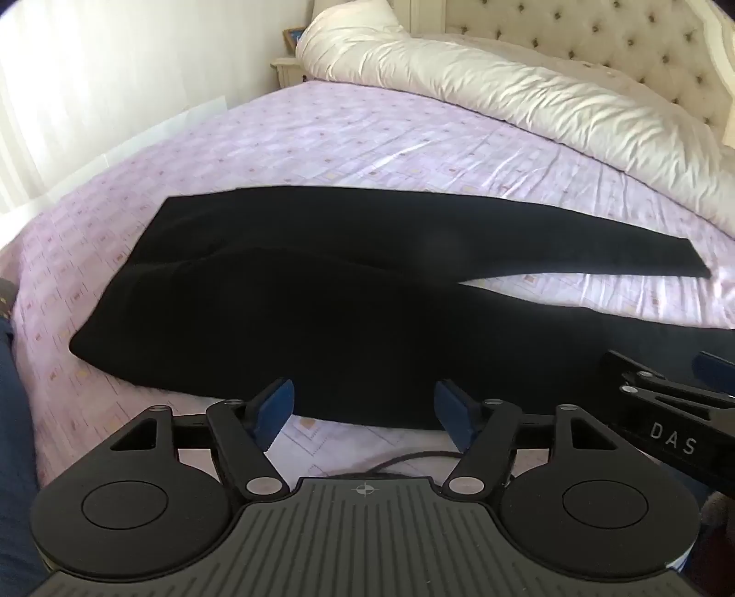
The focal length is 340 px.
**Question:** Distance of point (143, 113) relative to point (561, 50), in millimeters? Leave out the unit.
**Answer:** 1726

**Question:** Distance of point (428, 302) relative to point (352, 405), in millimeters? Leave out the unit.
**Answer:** 105

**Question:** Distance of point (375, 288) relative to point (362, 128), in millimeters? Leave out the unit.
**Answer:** 462

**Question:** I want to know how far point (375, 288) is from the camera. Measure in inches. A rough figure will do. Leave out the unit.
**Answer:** 11

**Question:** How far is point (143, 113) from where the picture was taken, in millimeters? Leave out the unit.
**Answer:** 1052

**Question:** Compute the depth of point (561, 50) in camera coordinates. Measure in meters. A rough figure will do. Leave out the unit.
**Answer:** 0.90

